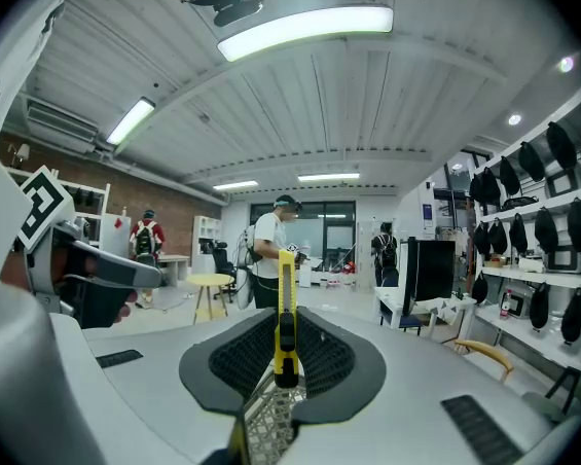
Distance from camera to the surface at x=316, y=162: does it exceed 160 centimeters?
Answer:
yes
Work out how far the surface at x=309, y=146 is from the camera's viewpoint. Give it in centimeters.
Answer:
Approximately 254.7 centimeters.
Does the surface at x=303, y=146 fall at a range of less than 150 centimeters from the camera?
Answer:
no
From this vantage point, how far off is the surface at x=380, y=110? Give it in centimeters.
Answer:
Close to 154.3 centimeters.
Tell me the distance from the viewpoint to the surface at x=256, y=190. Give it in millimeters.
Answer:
Approximately 4961 millimeters.
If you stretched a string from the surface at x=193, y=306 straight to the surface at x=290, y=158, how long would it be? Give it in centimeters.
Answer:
Around 323.8 centimeters, point to point.
